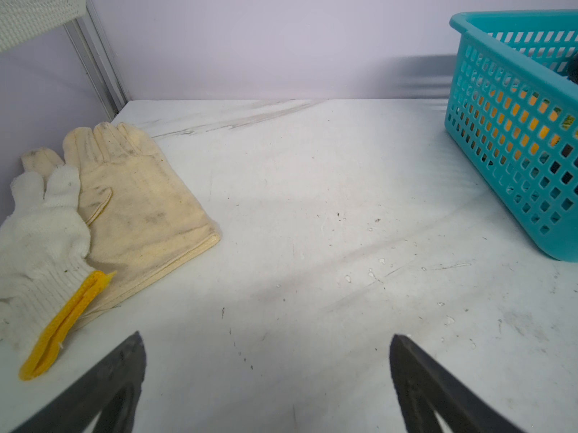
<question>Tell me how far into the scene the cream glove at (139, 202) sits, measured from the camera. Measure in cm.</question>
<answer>Roughly 22.9 cm.</answer>
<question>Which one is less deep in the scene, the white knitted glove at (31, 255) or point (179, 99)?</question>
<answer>The nearer one is the white knitted glove at (31, 255).</answer>
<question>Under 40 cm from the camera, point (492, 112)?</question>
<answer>yes</answer>
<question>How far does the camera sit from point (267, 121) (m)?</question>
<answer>Roughly 0.333 m from the viewpoint.</answer>
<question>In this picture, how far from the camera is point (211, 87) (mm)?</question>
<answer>It's about 394 mm away.</answer>
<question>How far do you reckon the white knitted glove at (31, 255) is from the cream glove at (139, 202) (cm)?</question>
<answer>8.7 cm</answer>
